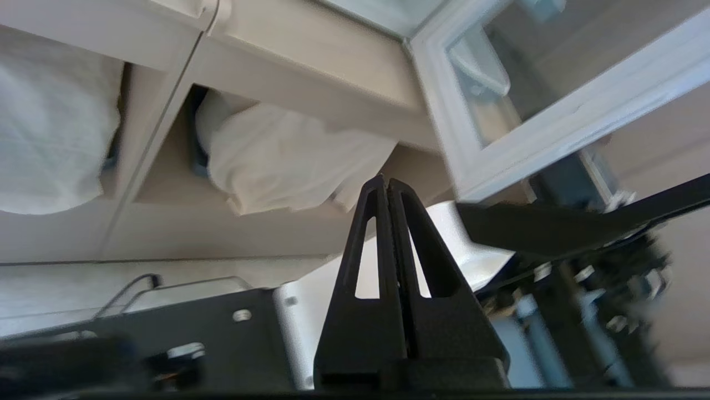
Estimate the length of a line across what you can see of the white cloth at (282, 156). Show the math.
Real size ~ 47.0 cm
Edges: (209, 160), (390, 152)
Apparent size = sqrt((390 - 209)**2 + (160 - 152)**2) = 181 px
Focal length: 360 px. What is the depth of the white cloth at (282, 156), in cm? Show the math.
Depth = focal length * real size / apparent size = 360 * 47.0 / 181 = 93.5 cm
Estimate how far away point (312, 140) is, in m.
0.881
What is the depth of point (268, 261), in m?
1.404
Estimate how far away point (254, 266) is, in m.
1.360
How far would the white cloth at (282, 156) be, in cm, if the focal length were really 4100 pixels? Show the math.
Depth = focal length * real size / apparent size = 4100 * 47.0 / 181 = 1064.6 cm
